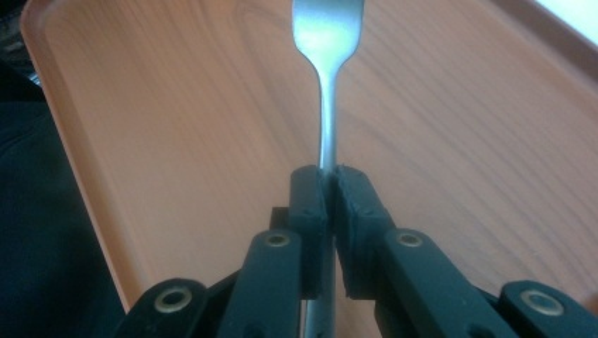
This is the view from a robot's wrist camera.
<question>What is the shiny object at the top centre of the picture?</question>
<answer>A metal fork</answer>
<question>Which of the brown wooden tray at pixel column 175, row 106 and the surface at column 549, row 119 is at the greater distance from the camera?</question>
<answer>The brown wooden tray at pixel column 175, row 106.</answer>
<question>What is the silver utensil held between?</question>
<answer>The black gripper fingers</answer>
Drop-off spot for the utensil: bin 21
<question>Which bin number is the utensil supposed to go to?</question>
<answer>The utensil should go to bin 21.</answer>
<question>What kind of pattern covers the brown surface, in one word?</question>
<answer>Woodgrain</answer>
